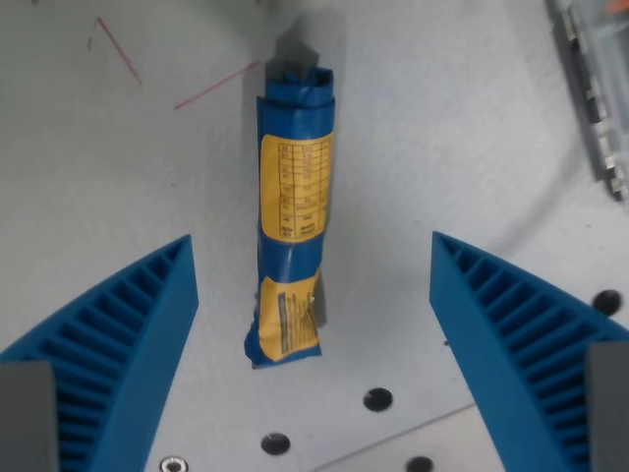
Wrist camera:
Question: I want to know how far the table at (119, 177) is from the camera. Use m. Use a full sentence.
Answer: The table at (119, 177) sits 0.294 metres from the camera.

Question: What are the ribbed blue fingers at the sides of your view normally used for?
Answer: gripping and holding objects

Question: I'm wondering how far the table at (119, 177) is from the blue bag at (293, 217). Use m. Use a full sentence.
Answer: The blue bag at (293, 217) and the table at (119, 177) are 0.093 metres apart.

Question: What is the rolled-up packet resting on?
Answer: a grey-white table surface

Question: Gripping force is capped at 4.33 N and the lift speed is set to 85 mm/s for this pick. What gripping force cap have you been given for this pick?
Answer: The gripping force is capped at 4.33 N.

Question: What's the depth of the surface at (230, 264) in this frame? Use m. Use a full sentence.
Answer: The distance from the camera to the surface at (230, 264) is 0.317 metres.

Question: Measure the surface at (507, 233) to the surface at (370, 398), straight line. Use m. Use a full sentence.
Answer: The surface at (507, 233) and the surface at (370, 398) are 0.129 metres apart.

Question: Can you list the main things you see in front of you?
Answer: rolled blue and yellow packet, table, metal rod, gripper fingers

